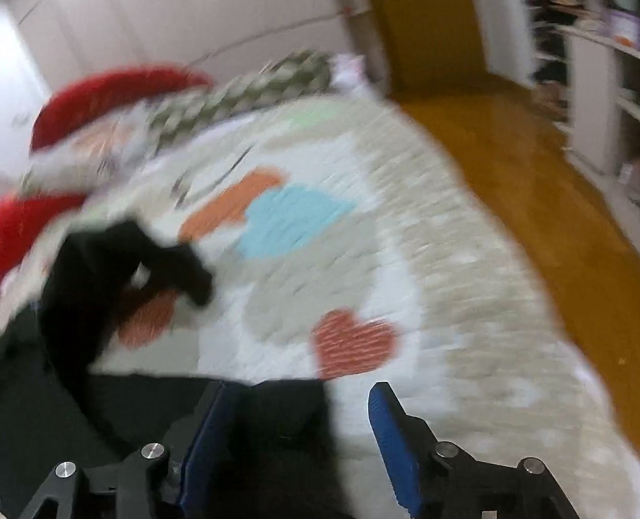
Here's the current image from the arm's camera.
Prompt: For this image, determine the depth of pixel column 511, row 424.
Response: Roughly 104 mm

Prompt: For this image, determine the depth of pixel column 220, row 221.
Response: Roughly 277 mm

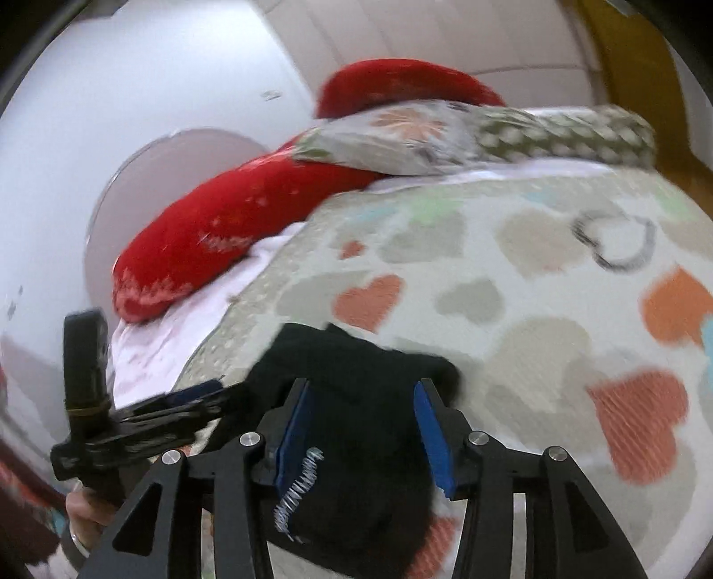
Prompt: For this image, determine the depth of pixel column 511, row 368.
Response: Roughly 187 mm

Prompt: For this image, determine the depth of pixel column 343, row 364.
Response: Roughly 197 mm

